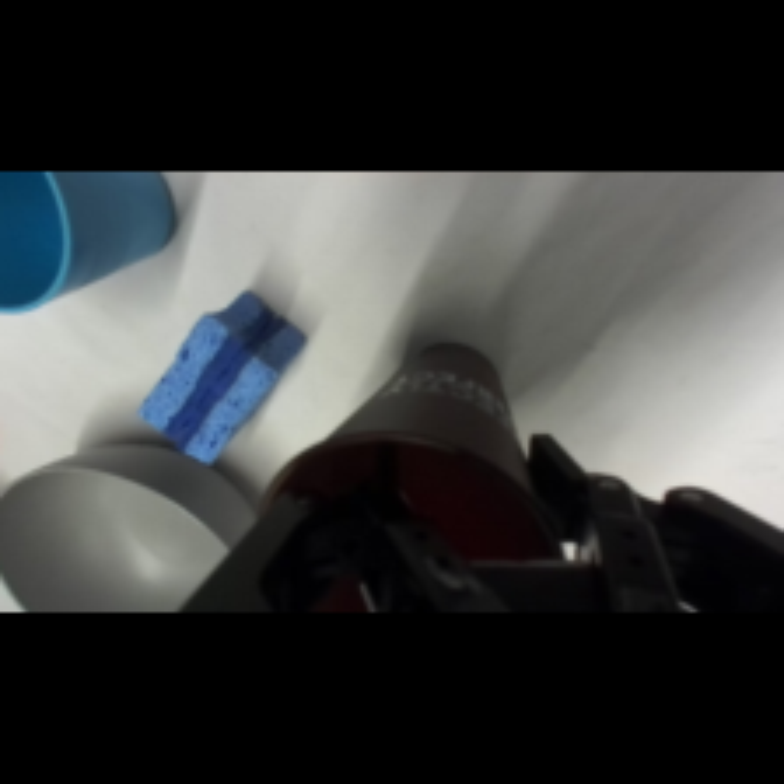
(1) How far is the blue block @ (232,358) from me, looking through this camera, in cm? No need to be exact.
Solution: 20 centimeters
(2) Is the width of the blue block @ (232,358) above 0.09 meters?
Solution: No
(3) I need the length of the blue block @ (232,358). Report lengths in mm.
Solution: 80 millimeters
